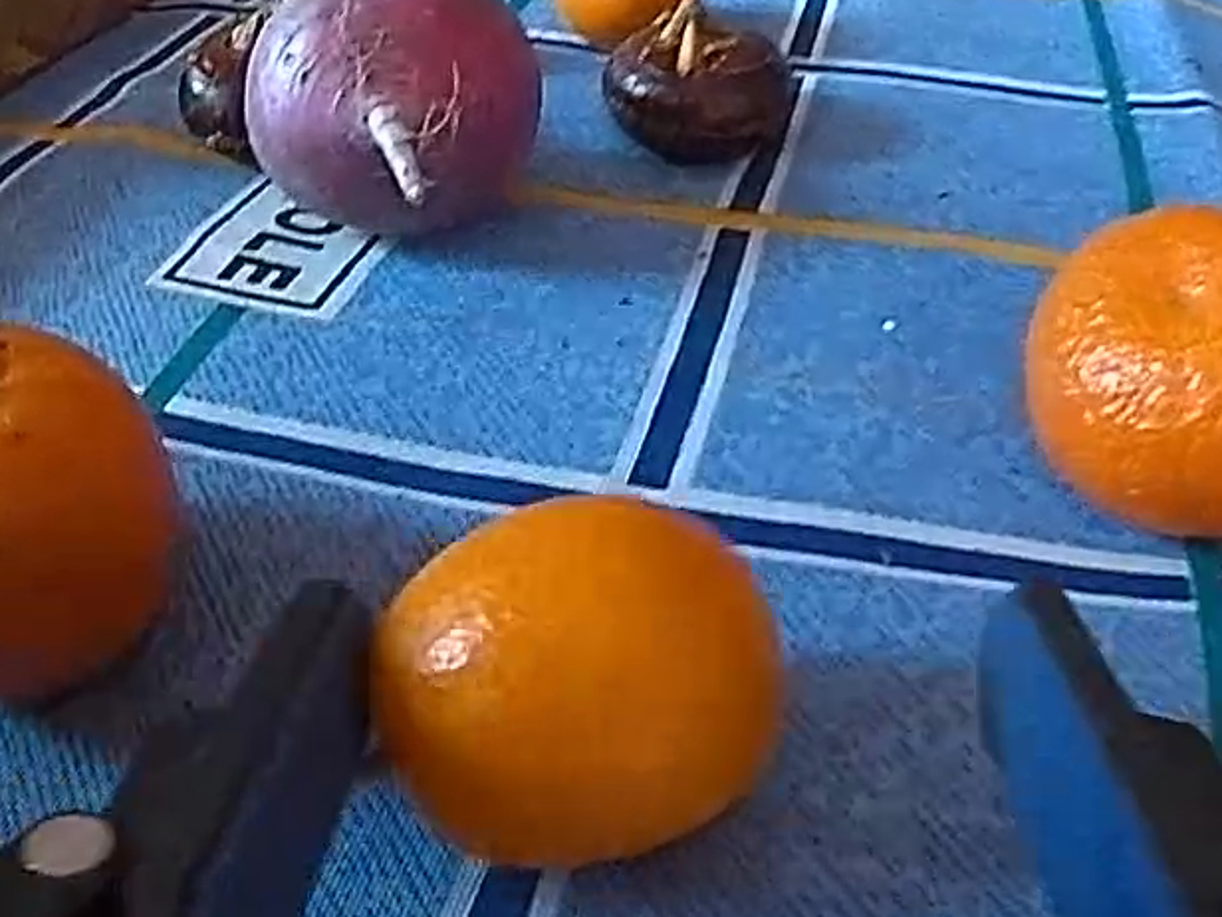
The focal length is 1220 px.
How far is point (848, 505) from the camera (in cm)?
16.4
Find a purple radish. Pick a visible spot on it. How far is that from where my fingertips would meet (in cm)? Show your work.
Where the fingertips would meet: pixel (681, 625), depth: about 12.9 cm
Purple radish: pixel (395, 96), depth: about 19.0 cm
Forward = object depth - fingertip depth = 19.0 - 12.9 = 6.1 cm
Right of the fingertips: about -4.5 cm
Down from the fingertips: about -6.7 cm
Total distance = sqrt(forward^2 + right^2 + down^2) = sqrt(6.1^2 + (-4.5)^2 + (-6.7)^2) = 10.1 cm
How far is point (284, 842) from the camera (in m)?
0.083
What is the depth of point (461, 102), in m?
0.194
